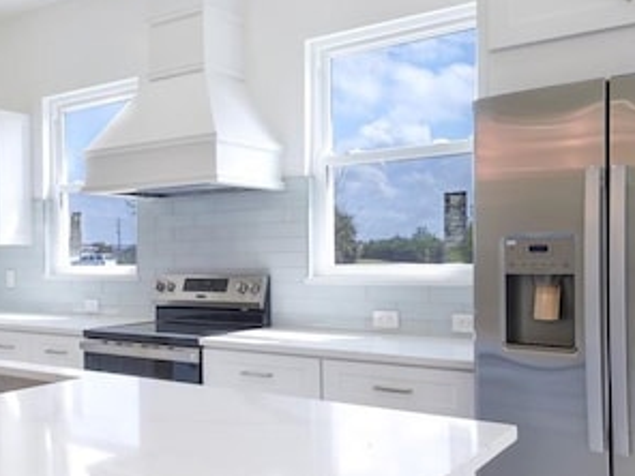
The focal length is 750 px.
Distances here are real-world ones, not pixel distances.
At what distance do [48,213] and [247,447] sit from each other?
378cm

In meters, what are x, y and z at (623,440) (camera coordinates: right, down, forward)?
(0.85, 0.58, 2.29)

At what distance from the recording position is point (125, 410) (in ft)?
5.69

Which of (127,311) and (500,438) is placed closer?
(500,438)

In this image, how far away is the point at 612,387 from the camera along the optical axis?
7.57 ft

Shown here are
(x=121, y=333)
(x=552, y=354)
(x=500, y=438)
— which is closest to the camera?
(x=500, y=438)

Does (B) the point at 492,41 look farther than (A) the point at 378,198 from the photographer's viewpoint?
No

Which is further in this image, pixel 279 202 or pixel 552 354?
pixel 279 202

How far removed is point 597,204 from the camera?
7.64 feet

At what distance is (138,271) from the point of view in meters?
4.34

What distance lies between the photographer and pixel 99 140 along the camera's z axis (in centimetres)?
379

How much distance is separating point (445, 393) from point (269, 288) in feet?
4.35

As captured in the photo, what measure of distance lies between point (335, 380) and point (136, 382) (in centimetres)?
108

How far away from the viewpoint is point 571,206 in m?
2.40

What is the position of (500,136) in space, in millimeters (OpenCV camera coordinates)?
(572, -324, 2542)

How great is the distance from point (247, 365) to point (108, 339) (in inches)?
32.7

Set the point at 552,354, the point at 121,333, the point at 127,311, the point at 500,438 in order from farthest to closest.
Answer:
the point at 127,311 → the point at 121,333 → the point at 552,354 → the point at 500,438

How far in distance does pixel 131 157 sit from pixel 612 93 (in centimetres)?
222

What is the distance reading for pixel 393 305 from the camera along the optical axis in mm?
3533

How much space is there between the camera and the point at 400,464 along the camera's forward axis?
1.35 metres

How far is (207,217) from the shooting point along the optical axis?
4.05m

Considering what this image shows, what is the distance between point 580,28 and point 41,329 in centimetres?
287

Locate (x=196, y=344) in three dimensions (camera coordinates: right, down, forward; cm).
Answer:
(-55, 48, 332)
